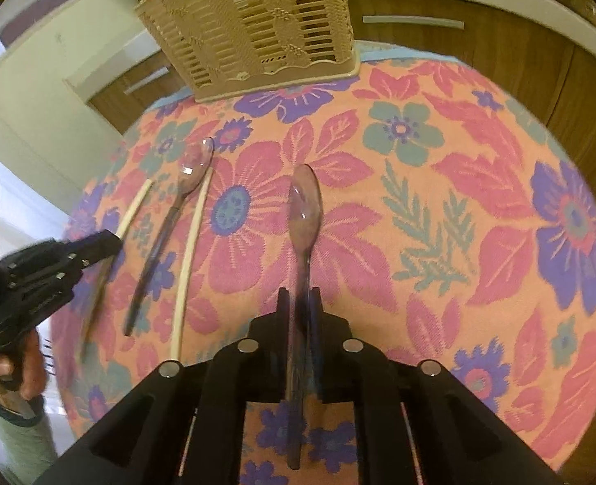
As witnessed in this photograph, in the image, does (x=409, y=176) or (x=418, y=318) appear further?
(x=409, y=176)

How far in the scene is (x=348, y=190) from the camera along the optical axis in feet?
0.495

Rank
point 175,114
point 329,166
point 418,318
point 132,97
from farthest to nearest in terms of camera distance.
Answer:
point 132,97 > point 175,114 > point 329,166 > point 418,318

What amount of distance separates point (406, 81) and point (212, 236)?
208mm

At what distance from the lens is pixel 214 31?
0.155m

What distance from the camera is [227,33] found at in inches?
6.23

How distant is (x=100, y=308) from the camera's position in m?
0.173

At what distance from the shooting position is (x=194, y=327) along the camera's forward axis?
0.143m

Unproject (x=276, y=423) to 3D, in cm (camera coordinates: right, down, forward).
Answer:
(-1.1, 9.8, 11.0)

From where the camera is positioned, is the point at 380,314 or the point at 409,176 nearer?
the point at 380,314

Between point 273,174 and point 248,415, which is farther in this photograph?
point 273,174

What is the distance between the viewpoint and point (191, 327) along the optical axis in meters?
0.144

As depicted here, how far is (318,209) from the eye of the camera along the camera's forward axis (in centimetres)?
14.6

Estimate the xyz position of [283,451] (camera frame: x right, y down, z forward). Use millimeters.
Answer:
(-8, 114, 102)

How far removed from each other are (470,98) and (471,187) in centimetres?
10.0

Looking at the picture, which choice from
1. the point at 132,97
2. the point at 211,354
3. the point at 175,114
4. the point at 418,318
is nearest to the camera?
the point at 418,318

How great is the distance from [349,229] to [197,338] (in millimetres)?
113

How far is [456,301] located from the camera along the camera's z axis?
11.0 cm

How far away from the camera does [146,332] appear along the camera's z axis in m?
0.151

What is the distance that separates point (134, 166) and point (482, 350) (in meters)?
0.345

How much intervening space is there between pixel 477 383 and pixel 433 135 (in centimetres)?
16.0

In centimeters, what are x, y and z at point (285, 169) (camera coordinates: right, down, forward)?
(-0.9, -5.1, 17.0)

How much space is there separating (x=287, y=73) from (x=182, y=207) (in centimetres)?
15.5
